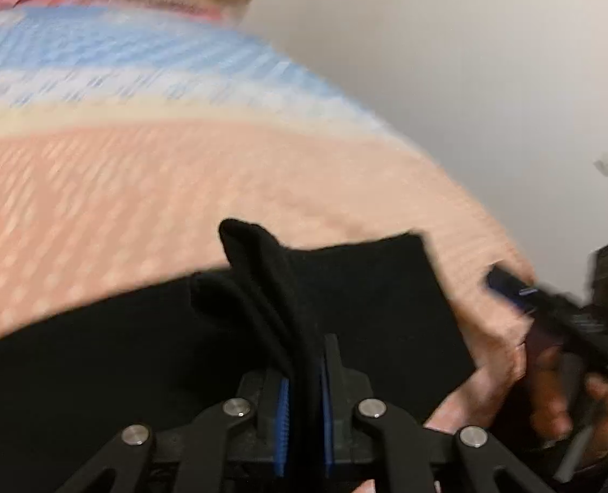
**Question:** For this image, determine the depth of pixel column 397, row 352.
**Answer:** 0.22 metres

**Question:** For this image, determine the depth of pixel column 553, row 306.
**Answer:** 0.18 metres

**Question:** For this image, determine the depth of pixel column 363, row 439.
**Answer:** 0.07 metres

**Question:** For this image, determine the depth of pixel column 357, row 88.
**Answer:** 1.65 metres

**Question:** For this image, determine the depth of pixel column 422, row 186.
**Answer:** 0.53 metres

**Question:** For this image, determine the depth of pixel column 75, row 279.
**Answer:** 0.16 metres

